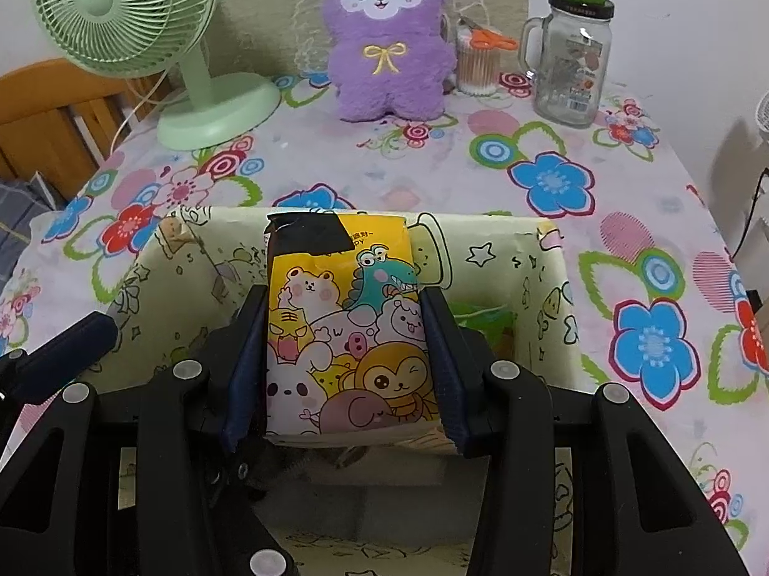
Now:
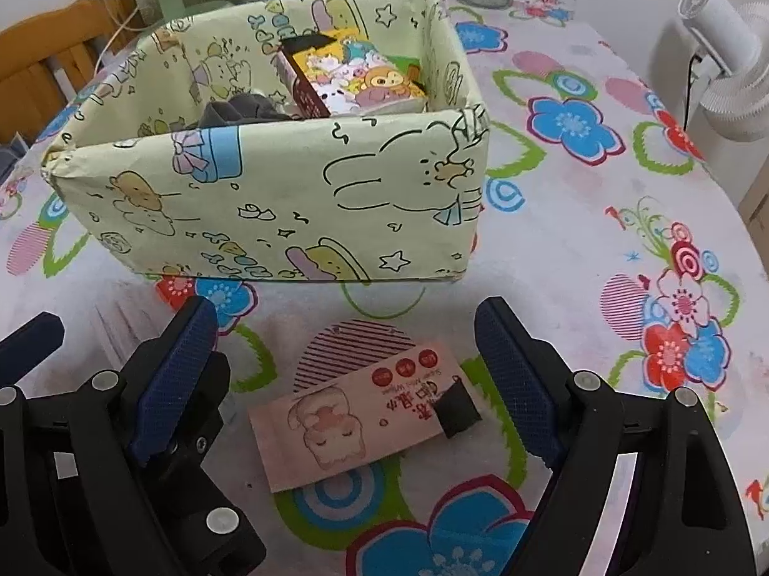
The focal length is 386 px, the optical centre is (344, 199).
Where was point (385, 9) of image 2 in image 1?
[483, 248]
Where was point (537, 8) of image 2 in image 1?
[621, 125]
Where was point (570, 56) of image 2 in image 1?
[659, 218]
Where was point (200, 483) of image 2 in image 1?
on the gripper
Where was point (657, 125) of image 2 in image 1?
[735, 329]
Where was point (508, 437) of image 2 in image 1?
out of view
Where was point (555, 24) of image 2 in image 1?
[641, 155]
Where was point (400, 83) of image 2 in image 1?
hidden
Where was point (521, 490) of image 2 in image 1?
out of view
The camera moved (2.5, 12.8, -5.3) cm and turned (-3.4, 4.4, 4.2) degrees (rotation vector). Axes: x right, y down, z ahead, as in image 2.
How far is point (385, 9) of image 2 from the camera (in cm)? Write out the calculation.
In image 1: (483, 248)
Lens distortion: too large to triangulate
Depth ≈ 22.2 cm
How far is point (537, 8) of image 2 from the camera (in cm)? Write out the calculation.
In image 1: (621, 125)
Lens distortion: too large to triangulate
Depth ≈ 42.7 cm
